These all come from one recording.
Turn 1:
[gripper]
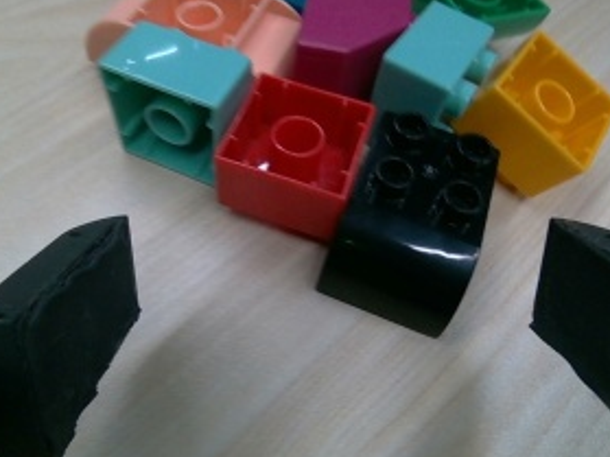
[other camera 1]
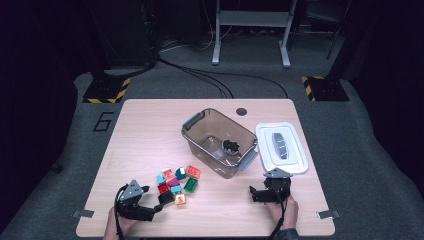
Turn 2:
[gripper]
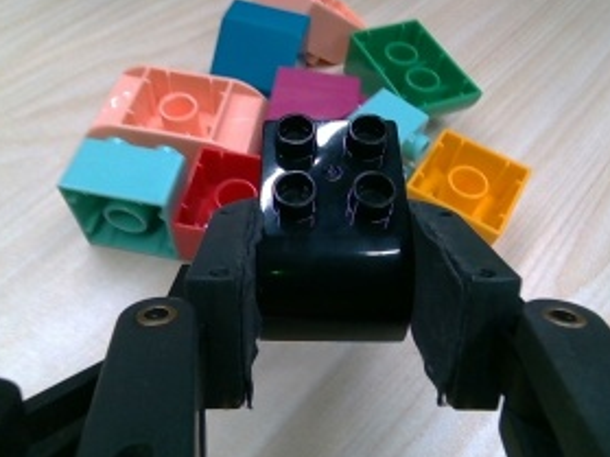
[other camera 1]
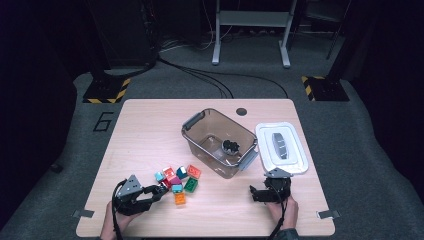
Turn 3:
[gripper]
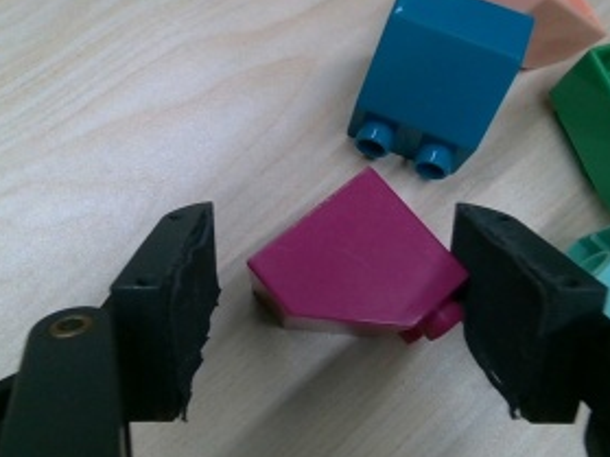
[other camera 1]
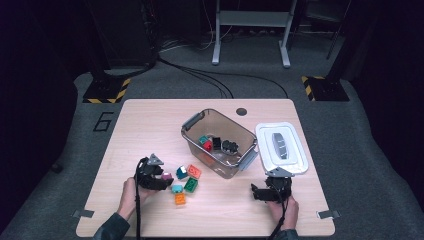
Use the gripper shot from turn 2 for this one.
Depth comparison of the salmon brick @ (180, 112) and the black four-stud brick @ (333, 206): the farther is the salmon brick.
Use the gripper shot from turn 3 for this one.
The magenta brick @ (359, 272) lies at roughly 8.5 centimeters from the camera.
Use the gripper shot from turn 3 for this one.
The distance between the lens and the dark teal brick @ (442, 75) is 11.0 centimeters.
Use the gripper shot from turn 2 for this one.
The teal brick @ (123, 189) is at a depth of 13.1 centimeters.
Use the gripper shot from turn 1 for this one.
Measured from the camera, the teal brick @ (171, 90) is 10.7 centimeters away.
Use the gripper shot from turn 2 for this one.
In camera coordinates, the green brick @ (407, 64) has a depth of 18.3 centimeters.
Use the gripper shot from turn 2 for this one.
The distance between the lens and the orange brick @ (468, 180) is 15.8 centimeters.
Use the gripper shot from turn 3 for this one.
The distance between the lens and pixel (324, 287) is 8.4 centimeters.
